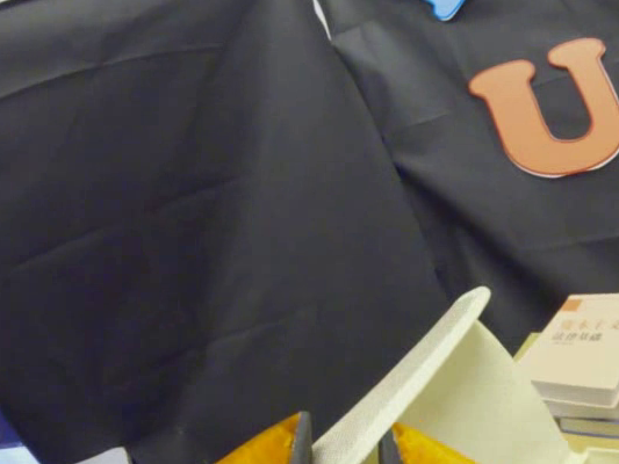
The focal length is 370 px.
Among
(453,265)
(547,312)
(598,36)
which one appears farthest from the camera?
(453,265)

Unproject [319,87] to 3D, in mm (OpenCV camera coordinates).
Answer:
(17, -425, 896)

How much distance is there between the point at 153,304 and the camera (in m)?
0.732

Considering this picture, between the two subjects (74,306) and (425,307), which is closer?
(74,306)

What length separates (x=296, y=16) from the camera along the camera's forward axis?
91.0 cm

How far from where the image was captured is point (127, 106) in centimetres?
72.2

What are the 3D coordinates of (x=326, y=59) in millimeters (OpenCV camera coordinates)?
(33, -542, 925)

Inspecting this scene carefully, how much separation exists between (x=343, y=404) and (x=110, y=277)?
0.621 m

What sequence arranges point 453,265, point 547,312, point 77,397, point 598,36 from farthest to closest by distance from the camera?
point 453,265 > point 547,312 > point 77,397 > point 598,36

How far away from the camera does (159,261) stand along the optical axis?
2.439ft

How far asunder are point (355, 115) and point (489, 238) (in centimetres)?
49.0

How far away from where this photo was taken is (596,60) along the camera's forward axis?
0.514 metres

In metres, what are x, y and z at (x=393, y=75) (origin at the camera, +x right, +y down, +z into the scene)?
(0.206, -0.473, 0.887)

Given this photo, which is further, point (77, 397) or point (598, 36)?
point (77, 397)

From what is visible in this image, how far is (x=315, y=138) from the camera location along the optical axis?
87.7 cm

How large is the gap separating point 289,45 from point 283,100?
205 millimetres

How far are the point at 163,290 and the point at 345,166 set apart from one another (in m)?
0.530

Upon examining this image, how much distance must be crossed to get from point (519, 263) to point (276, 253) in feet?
1.895

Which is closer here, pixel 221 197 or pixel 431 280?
pixel 221 197

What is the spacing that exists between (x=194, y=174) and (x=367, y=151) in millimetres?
423

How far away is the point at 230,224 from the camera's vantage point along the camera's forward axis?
0.808 meters

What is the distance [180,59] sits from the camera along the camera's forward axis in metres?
0.777

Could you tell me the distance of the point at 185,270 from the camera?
2.500ft
